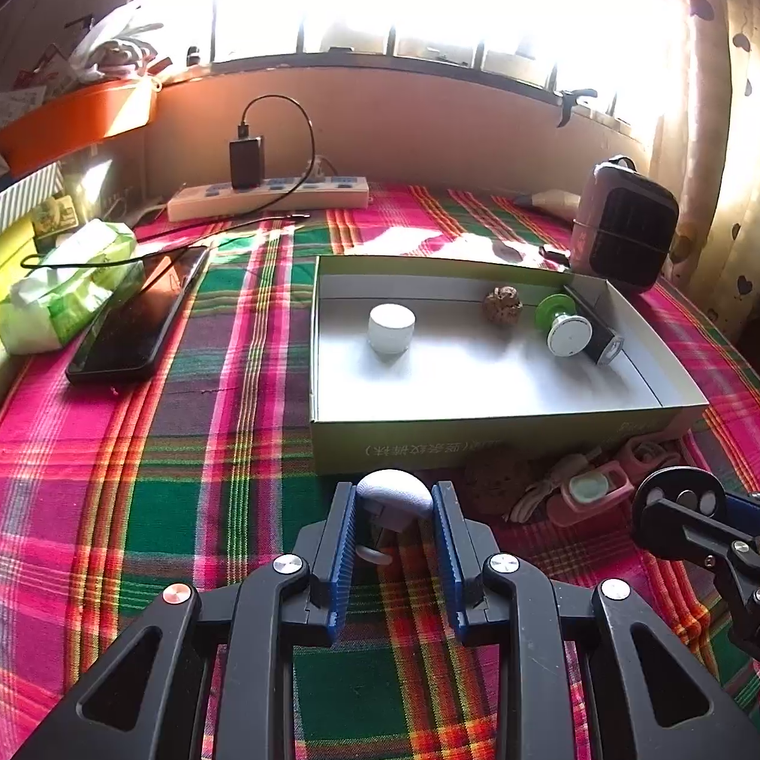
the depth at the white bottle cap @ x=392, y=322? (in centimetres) I'd estimate 20.9 centimetres.
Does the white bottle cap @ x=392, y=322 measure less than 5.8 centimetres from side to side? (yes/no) Yes
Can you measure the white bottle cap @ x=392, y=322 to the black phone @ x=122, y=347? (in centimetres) Approximately 17.6 centimetres.
